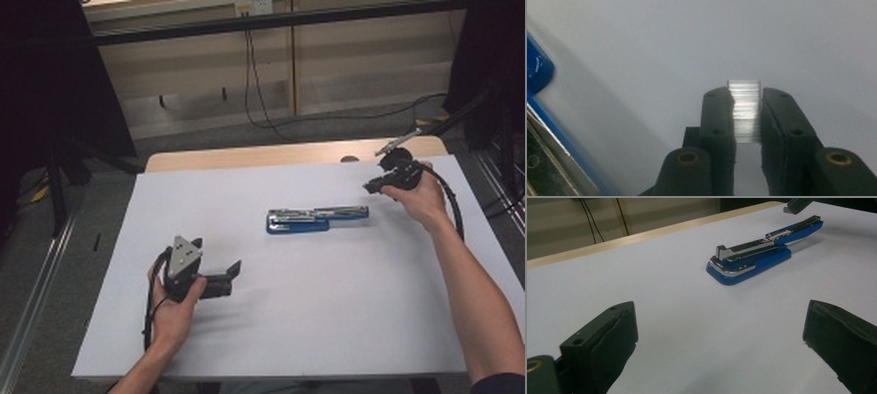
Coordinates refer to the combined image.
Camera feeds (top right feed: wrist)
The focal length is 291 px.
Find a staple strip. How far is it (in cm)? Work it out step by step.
Location: (743, 110)
Edges: (744, 80), (744, 143)
Apparent span = 143 - 80 = 63 px
True span ~ 2.1 cm
Depth = focal length * true span / apparent span = 291 * 2.1 / 63 = 9.7 cm
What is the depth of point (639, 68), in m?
0.157
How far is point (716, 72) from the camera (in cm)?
15.5
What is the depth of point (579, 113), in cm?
14.7
